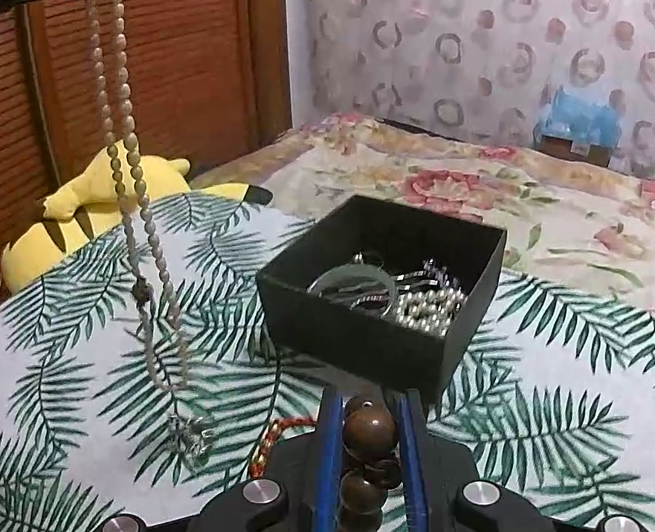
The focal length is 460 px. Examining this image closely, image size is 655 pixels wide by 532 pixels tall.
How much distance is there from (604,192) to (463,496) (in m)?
1.30

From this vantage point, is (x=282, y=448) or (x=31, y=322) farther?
(x=31, y=322)

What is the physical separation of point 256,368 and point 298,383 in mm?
33

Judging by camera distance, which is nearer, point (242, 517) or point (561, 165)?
point (242, 517)

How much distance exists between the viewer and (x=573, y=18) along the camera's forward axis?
1548 mm

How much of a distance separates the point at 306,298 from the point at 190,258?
0.19 meters

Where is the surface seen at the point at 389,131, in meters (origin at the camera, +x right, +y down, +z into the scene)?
(0.202, -0.457, 1.490)

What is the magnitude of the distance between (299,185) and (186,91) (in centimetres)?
43.7

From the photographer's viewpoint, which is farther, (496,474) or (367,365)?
(367,365)

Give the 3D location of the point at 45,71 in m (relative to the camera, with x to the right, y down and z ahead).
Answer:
(-0.624, -0.429, 0.799)

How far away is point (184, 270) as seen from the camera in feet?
1.31

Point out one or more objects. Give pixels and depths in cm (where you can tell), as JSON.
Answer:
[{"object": "black jewelry box", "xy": [373, 326], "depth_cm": 24.8}, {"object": "brown wooden bead bracelet", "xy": [366, 475]}, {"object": "slatted wardrobe", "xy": [135, 14], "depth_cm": 95.3}, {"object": "pearl string", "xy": [433, 307]}]

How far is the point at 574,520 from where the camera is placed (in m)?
0.18

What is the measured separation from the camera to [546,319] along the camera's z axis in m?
0.31

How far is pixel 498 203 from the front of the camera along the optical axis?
3.537ft

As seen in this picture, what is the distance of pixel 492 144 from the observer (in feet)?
6.67

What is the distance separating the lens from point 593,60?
159.5cm

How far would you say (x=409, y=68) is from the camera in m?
2.05
